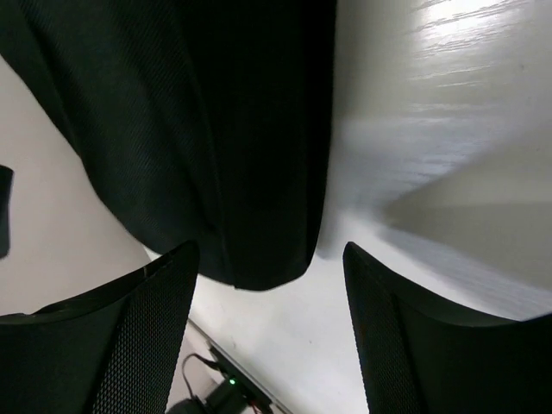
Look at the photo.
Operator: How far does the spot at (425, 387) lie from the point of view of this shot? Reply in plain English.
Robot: Measured from the camera, the spot at (425, 387) is 64 mm away.
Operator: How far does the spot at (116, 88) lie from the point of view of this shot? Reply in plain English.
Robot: Measured from the camera, the spot at (116, 88) is 116 mm away.
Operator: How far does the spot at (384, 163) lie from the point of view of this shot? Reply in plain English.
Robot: Measured from the camera, the spot at (384, 163) is 132 mm away.
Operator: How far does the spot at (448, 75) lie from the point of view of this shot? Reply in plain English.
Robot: Measured from the camera, the spot at (448, 75) is 99 mm away.
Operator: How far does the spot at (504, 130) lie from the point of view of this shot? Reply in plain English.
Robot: Measured from the camera, the spot at (504, 130) is 95 mm away.
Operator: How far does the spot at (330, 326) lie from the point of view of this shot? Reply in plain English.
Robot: Measured from the camera, the spot at (330, 326) is 239 mm away.
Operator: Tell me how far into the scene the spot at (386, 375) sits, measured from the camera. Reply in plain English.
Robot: The estimated depth of the spot at (386, 375) from the camera is 84 mm.
